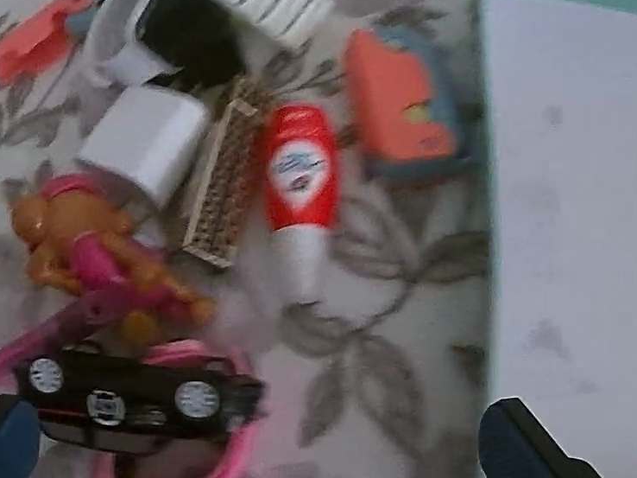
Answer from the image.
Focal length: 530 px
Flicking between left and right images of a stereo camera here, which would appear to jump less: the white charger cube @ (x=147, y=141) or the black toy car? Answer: The white charger cube
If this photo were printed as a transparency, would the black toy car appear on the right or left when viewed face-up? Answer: Left
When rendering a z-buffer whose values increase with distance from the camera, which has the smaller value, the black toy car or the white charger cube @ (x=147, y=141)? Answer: The black toy car
